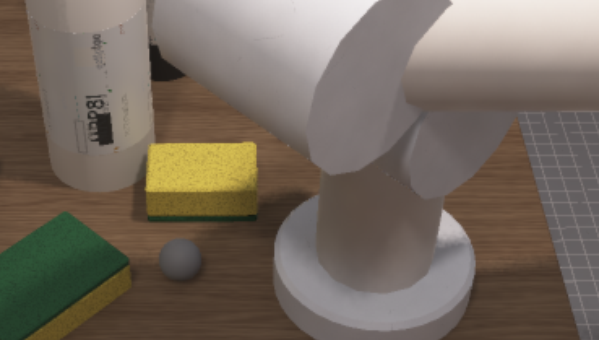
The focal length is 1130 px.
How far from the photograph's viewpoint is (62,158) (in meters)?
0.886

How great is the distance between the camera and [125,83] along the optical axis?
840 millimetres

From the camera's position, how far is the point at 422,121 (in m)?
0.638

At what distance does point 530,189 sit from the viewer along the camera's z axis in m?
0.920

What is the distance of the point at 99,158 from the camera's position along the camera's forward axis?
0.875 metres

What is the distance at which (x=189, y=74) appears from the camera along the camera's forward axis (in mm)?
619
